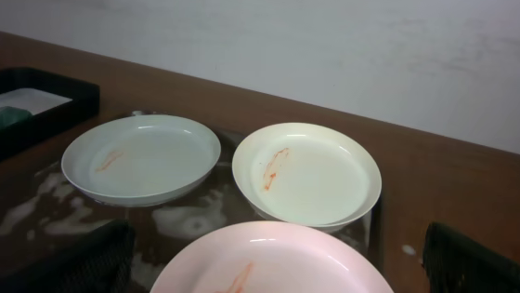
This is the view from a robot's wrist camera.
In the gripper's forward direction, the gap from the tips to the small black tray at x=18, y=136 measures 265 mm.
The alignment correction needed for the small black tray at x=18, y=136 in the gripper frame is 331 mm to the left and 100 mm down.
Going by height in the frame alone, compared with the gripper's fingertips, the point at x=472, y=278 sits lower.
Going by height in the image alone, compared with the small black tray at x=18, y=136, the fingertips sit lower.
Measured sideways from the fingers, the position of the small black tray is 331 mm to the left.
